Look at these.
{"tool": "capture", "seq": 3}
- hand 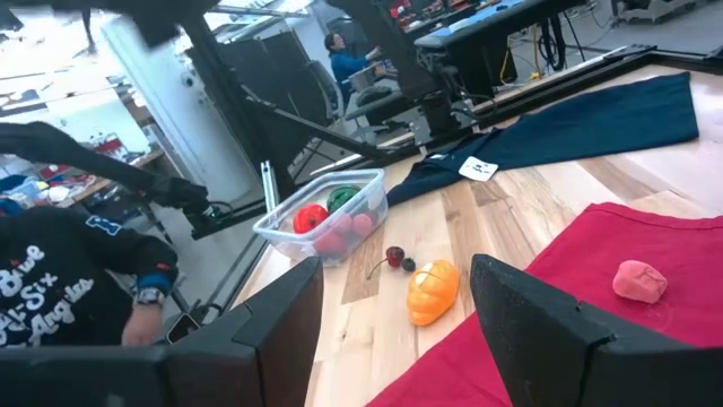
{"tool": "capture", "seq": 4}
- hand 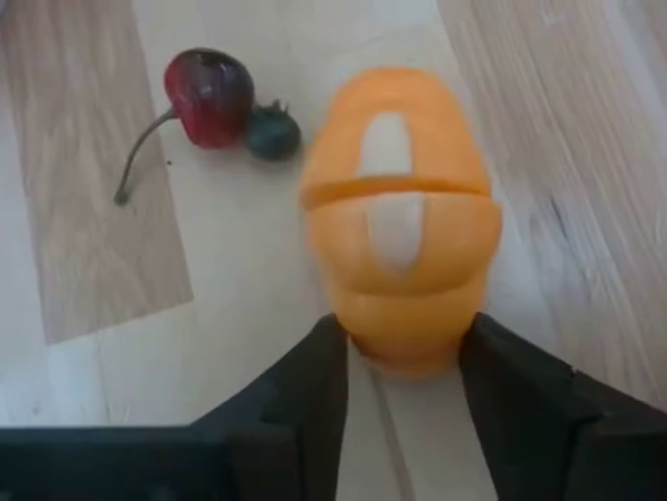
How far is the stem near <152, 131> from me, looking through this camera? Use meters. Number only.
0.125
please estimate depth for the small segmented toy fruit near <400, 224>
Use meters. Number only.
0.080
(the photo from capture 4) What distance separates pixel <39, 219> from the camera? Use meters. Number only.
0.129
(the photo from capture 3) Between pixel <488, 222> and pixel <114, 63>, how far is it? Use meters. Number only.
4.094
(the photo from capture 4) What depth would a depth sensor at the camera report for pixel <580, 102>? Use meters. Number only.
0.102
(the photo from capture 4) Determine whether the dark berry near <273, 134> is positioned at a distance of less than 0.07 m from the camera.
no
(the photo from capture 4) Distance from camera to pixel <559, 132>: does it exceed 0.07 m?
yes
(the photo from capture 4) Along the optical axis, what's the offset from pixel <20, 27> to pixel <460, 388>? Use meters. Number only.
-0.040
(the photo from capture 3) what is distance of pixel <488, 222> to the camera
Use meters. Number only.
0.427
